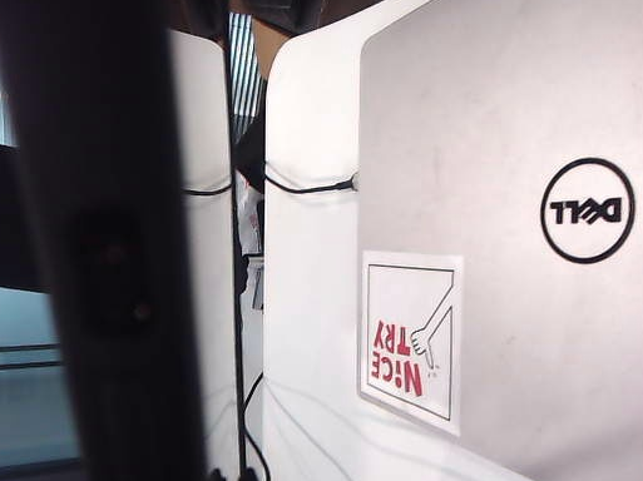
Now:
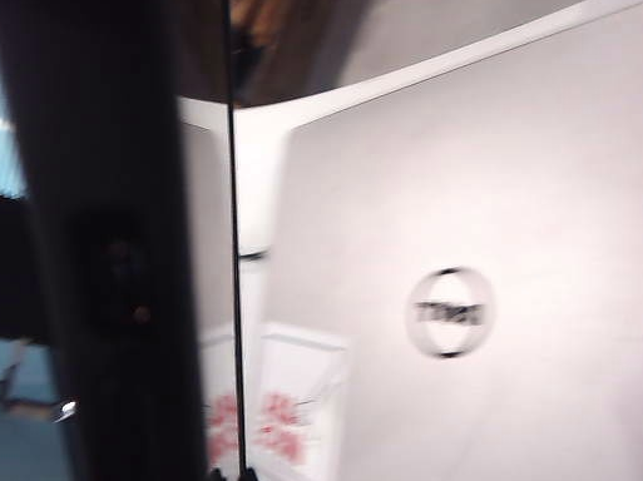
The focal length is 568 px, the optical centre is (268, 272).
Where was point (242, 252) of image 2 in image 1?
[330, 183]
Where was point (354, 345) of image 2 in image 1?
[468, 262]
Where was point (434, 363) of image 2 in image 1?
[570, 271]
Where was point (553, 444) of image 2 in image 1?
out of view
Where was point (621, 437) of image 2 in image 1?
out of view
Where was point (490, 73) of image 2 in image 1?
out of view
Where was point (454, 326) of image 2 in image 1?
[593, 225]
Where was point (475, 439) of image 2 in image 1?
[629, 350]
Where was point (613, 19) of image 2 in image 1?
out of view
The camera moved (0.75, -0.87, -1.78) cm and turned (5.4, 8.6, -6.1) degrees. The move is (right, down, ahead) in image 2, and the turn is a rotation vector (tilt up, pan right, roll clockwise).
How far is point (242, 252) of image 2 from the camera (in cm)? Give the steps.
In image 1: (330, 183)
Lens distortion: small
Without the rotation = (330, 183) rotated by (-5.4, -8.6, 6.1) degrees = (251, 240)
Parallax in y = 240 - 252 = -12 px
Pixels from centre = 240 - 272 = -32 px
Depth = (focal length × move down - pixels from centre × move ahead) / parallax = (568 × (-0.87) - (-32) × (-1.78)) / (-12) = (-494.16 - 56.96) / (-12) = -551.12 / (-12) = 45.9 cm
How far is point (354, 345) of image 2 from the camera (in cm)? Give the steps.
In image 1: (468, 262)
Lens distortion: small
Without the rotation = (468, 262) rotated by (-5.4, -8.6, 6.1) degrees = (374, 331)
Parallax in x = 374 - 354 = 20 px
Pixels from centre = 374 - 268 = 106 px
Depth = (focal length × move right - pixels from centre × move ahead) / parallax = (568 × 0.75 - 106 × (-1.78)) / 20 = (426 - (-188.68)) / 20 = 614.68 / 20 = 30.7 cm
